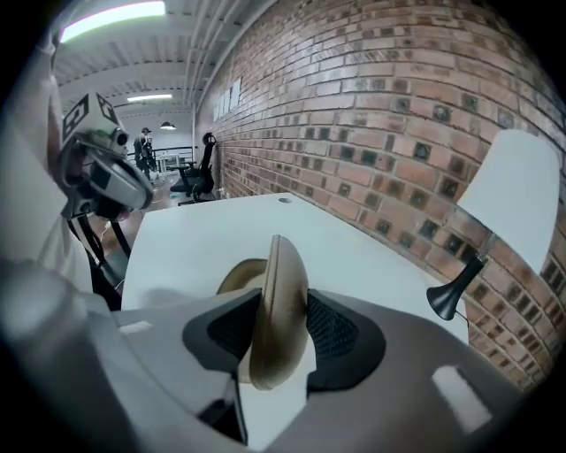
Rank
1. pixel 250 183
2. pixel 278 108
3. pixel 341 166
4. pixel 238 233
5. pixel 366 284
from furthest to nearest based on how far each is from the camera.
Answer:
pixel 250 183 > pixel 278 108 > pixel 341 166 > pixel 238 233 > pixel 366 284

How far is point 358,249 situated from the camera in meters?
0.329

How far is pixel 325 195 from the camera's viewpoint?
19.84 inches

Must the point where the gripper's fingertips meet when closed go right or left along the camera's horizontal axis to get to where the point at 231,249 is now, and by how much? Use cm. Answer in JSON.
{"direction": "left", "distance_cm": 10.6}

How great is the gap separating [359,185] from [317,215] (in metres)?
0.177

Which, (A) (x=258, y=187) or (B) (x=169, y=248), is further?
(A) (x=258, y=187)

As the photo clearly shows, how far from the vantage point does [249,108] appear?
2.645 feet

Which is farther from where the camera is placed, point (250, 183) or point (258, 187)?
point (250, 183)

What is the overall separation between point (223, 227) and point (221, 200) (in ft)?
0.630

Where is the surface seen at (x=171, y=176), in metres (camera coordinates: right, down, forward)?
(-3.673, -1.565, 3.418)

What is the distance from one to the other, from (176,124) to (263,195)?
17.588 ft

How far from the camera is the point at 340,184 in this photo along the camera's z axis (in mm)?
443

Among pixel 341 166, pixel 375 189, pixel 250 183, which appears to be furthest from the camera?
pixel 250 183

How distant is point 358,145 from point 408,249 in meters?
0.349

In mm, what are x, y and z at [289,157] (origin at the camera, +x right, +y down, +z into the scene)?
(23, -332, 613)

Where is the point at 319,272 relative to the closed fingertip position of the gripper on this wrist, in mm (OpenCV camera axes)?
(76, 40, 145)

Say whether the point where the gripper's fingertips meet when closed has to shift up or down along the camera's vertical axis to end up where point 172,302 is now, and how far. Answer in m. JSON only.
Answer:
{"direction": "down", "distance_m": 0.063}

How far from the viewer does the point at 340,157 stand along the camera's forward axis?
420mm

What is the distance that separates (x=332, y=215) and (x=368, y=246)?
18.7cm

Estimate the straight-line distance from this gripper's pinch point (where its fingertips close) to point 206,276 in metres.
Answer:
0.164

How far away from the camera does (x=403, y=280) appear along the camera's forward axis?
0.240m

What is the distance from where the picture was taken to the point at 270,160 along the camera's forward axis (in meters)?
0.743

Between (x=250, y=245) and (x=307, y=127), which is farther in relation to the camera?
(x=307, y=127)

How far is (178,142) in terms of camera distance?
3.475 metres

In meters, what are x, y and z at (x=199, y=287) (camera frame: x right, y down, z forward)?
(-0.137, 0.101, 0.182)

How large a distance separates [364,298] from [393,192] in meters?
0.300

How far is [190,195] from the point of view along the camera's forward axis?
5.720 feet
